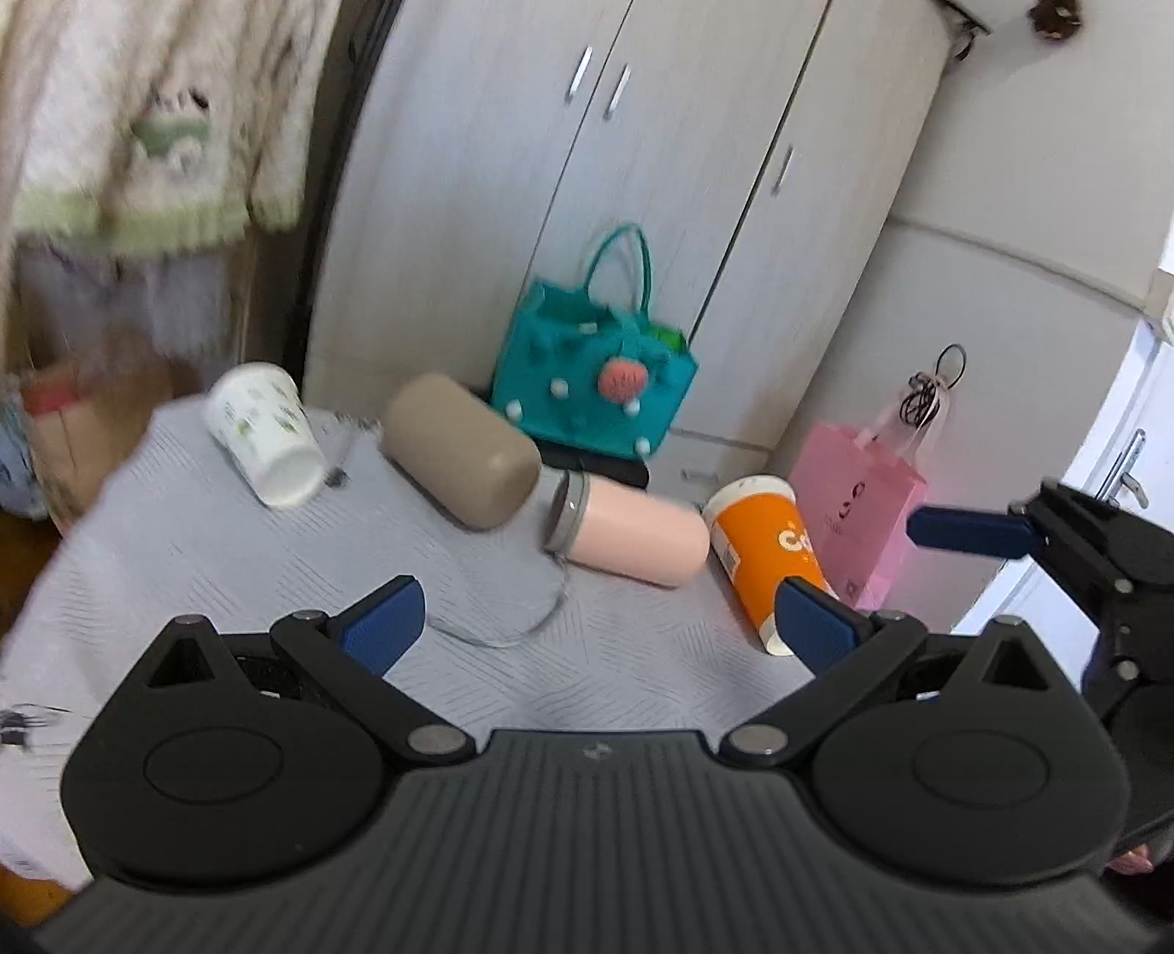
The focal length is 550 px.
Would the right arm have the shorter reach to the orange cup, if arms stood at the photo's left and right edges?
yes
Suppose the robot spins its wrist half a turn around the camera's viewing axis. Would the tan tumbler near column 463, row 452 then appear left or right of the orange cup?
right
